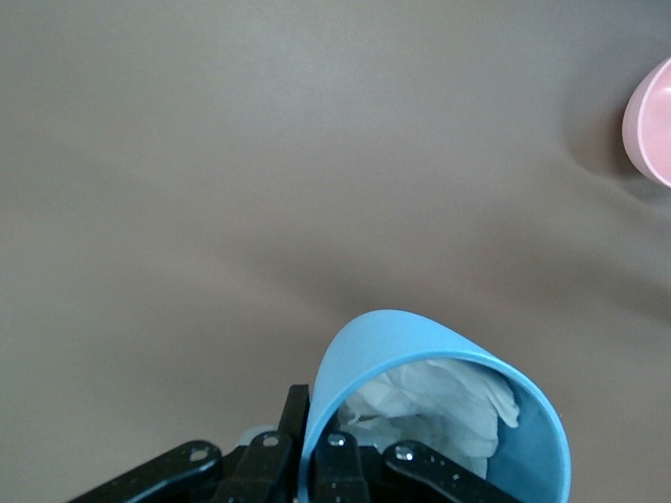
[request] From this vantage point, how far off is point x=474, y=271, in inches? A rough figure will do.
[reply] 17
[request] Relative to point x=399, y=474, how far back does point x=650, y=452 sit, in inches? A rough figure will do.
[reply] 15
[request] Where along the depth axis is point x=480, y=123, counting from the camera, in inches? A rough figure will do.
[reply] 16
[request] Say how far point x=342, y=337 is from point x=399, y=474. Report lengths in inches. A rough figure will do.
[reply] 3
